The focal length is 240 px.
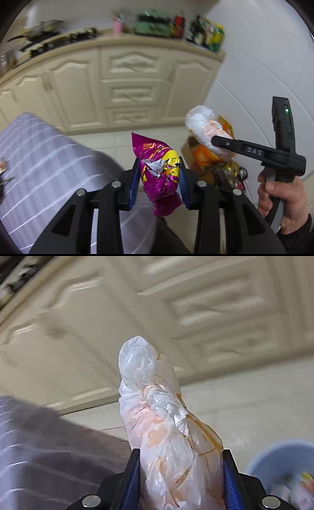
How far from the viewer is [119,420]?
127.2 cm

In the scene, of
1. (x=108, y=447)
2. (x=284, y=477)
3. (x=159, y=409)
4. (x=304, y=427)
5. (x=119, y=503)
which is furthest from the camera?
(x=304, y=427)

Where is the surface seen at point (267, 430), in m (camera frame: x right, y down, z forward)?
(0.409, 0.173, 0.825)

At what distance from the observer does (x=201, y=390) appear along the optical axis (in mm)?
1094

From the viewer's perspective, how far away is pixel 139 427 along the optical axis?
0.118 metres

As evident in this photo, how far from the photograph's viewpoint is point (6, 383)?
134.9 cm

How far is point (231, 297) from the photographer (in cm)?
70.2

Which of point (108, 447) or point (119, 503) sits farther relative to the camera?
point (108, 447)

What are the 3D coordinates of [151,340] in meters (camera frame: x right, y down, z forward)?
(-0.023, -0.162, 0.921)

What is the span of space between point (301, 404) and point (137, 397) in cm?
87.2

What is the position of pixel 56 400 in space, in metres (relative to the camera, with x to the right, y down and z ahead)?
(-0.631, 0.100, 1.432)

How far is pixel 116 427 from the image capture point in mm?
1263

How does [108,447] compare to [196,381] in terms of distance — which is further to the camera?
[196,381]

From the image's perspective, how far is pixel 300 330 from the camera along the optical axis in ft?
2.466

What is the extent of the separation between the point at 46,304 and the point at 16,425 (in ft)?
2.034

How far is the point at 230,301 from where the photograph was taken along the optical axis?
0.716 metres

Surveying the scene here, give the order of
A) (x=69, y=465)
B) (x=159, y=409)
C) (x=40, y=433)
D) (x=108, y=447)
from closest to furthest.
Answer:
(x=159, y=409), (x=69, y=465), (x=40, y=433), (x=108, y=447)

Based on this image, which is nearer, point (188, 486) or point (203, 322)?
point (188, 486)

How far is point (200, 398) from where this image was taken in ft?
3.525

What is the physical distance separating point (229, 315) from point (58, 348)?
28.51 inches

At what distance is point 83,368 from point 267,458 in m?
0.892

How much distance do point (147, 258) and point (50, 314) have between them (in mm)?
450

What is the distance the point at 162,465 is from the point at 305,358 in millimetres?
1003
